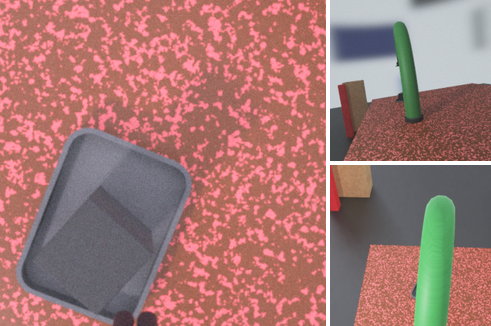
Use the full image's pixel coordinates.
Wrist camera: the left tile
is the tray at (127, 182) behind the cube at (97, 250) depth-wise yep
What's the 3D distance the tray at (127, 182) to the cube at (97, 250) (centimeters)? about 6.8 cm
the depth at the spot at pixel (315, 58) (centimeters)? about 26.7 cm
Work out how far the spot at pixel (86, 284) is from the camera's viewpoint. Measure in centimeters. about 20.8 cm
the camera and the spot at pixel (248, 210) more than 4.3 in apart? yep
